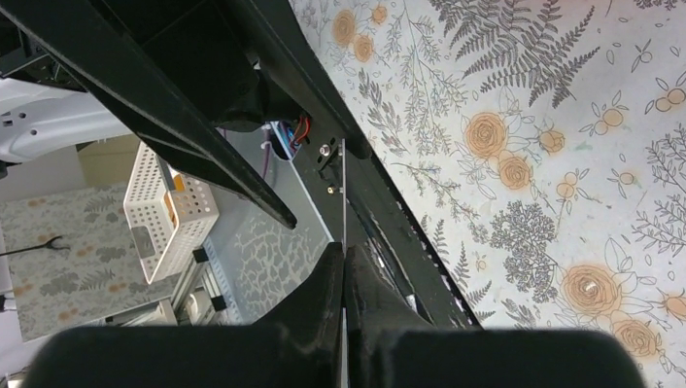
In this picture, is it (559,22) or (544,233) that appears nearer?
(559,22)

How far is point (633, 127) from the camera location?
0.278 m

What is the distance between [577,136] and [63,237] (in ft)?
7.749

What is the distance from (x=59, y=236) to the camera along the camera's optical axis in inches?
81.42

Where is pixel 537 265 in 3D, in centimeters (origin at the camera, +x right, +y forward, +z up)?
(16.0, 34.1, -5.9)

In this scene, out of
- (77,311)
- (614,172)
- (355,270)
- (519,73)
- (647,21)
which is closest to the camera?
(355,270)

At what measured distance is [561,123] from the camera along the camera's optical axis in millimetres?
312

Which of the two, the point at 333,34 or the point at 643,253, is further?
the point at 333,34

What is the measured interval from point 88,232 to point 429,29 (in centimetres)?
225.0

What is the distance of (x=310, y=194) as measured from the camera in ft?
1.836

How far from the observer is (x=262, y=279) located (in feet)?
2.288

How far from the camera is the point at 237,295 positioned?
2.559ft

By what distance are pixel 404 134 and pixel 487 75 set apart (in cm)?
10.4

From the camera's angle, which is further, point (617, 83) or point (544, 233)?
point (544, 233)

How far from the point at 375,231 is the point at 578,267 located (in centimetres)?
21.7

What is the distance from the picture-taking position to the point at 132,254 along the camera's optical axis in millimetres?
2162

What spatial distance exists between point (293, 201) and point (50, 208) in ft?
6.856

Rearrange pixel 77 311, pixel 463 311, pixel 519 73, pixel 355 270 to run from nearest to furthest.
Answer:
pixel 355 270, pixel 519 73, pixel 463 311, pixel 77 311

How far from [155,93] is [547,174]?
0.949 ft

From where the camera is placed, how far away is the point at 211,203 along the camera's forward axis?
2.560 feet

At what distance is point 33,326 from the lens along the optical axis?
180.2 cm

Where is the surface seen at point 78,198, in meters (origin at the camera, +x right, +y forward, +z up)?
(-1.398, 2.222, -0.026)

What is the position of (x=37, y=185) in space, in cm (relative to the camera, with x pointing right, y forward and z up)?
(-159.1, 218.9, 4.6)
